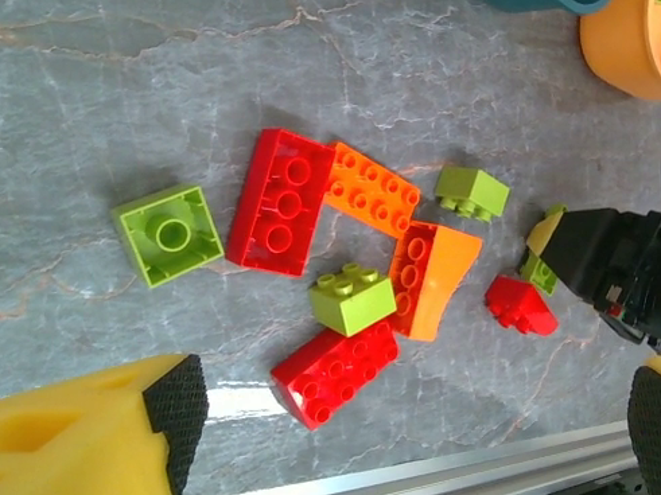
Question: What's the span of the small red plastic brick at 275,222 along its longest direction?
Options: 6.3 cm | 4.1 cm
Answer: 6.3 cm

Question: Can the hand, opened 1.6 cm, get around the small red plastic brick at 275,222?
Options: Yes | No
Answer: No

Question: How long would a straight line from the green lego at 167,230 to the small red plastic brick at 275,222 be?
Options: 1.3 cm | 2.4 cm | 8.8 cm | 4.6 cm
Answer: 4.6 cm

